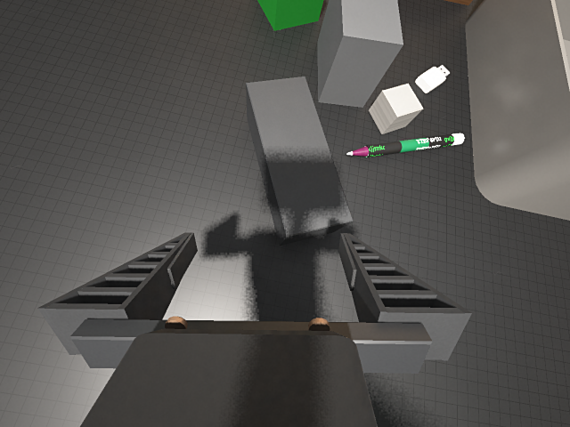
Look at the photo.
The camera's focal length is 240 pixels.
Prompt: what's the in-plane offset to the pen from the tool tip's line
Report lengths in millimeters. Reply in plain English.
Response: In the wrist camera view, aligning the jaws with the pen takes a move of 118 millimetres to the right and 15 millimetres up.

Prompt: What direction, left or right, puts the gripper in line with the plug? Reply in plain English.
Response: Compared with the jaws, the plug is off to the right.

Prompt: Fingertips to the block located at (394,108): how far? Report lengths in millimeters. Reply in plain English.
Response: The block located at (394,108) sits 173 millimetres from the gripper's fingertips.

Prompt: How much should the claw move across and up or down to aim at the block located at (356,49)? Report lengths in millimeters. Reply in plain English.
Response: The alignment correction needed for the block located at (356,49) in the gripper's frame is 58 millimetres to the right and 86 millimetres up.

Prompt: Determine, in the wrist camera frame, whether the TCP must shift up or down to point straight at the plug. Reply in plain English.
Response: In the wrist camera frame, the gripper points at the plug by going up.

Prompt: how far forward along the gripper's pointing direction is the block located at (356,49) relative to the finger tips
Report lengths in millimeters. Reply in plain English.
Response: Along the gripper's pointing direction, the block located at (356,49) lies ahead of the fingertips by 124 millimetres.

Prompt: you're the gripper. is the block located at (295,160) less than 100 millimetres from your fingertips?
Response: Yes

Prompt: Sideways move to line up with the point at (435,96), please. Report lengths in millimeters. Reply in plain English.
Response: Compared with the fingertips, the point at (435,96) sits off to the side by 161 millimetres to the right.

